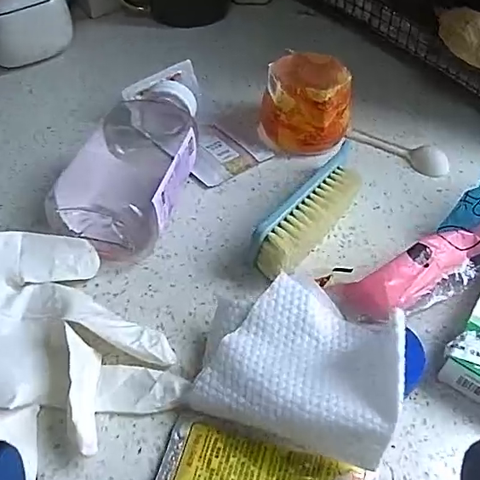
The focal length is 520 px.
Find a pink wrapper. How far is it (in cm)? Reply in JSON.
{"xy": [412, 272], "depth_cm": 26.5}
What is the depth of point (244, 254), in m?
0.317
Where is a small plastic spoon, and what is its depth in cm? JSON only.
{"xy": [412, 154], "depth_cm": 37.1}
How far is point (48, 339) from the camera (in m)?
0.271
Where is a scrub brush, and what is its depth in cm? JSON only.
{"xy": [308, 214], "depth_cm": 29.2}
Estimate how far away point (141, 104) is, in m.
0.330
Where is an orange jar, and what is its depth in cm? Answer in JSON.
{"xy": [308, 102], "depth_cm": 33.4}
